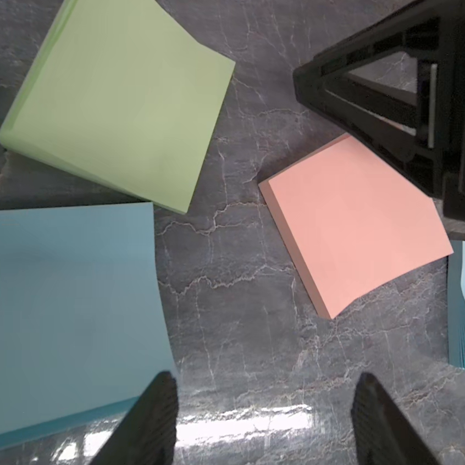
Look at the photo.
Query: If this photo were rotated a quarter turn anticlockwise, which part would the pink page located at <358, 222> end up in, top or bottom?
Result: top
Query: If a robot told to pick up whichever of the blue page located at <43, 307> or the pink page located at <358, 222> is on the left grabbed the wrong one, which did it grab?
Result: the pink page
Query: If a radar at the camera scanned the scene, which of the blue page located at <43, 307> or the pink page located at <358, 222> would give the shorter echo delay?
Result: the blue page
Query: If columns are counted from the image's left edge, is the blue page located at <43, 307>'s column number minus the green page located at <116, 106>'s negative or positive?
Result: negative
Query: If the camera fired its flash, would the blue page located at <43, 307> catch less of that light than the pink page located at <358, 222>?
Result: no
